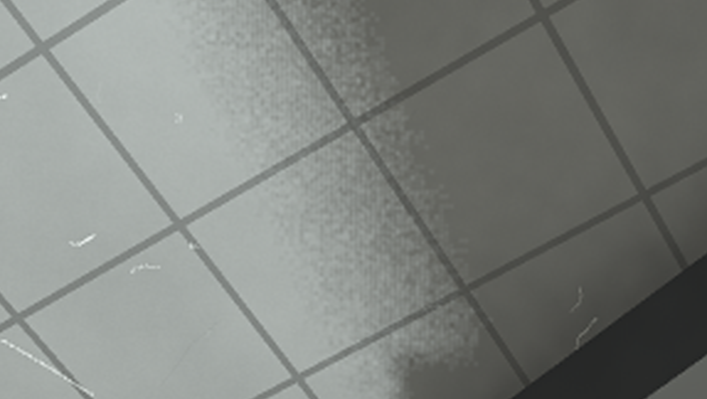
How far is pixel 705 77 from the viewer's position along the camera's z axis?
0.189m

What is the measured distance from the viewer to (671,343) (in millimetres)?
189

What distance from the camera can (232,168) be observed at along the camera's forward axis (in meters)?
0.211

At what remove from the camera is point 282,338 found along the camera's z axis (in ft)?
0.742

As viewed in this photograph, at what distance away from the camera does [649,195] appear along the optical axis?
0.201 m

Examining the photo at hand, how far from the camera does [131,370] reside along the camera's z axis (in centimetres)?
23.4
